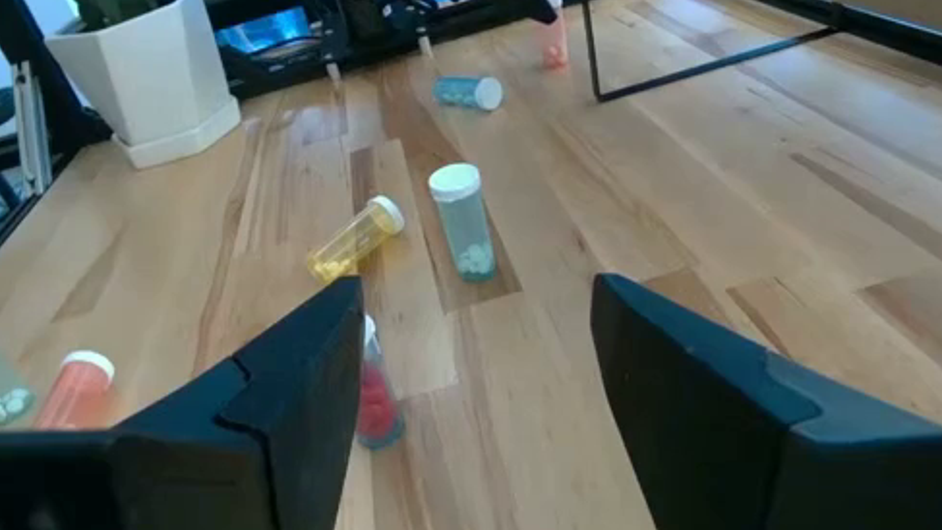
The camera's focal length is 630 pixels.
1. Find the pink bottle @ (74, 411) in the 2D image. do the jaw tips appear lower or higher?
Higher
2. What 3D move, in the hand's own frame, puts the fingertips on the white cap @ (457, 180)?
Right: 3mm, down: 52mm, forward: 206mm
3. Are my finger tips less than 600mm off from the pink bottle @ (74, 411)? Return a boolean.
True
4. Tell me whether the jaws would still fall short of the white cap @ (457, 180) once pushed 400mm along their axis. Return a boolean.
False
